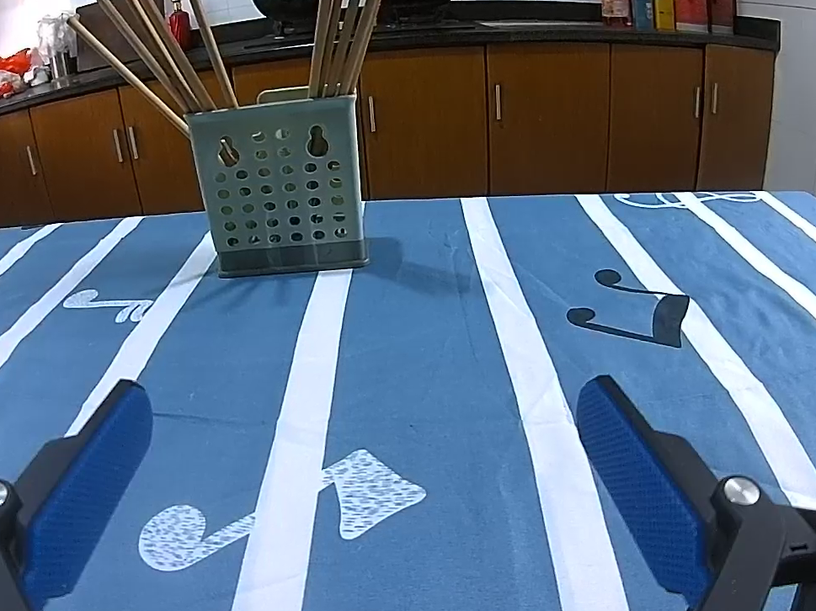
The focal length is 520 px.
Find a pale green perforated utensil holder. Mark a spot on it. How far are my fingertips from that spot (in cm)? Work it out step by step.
Where the fingertips would meet: at (370, 384), depth ≈ 12.9 cm
Pale green perforated utensil holder: at (276, 165), depth ≈ 39.0 cm
Ahead = object depth − fingertip depth = 39.0 − 12.9 = 26.1 cm
Right of the fingertips ≈ -6.9 cm
Down from the fingertips ≈ -9.5 cm
Total distance = √(ahead² + right² + down²) = √(26.1² + (-6.9)² + (-9.5)²) = 28.6 cm
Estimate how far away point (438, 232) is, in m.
0.482
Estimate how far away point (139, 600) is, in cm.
16.4
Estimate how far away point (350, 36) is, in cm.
33.6
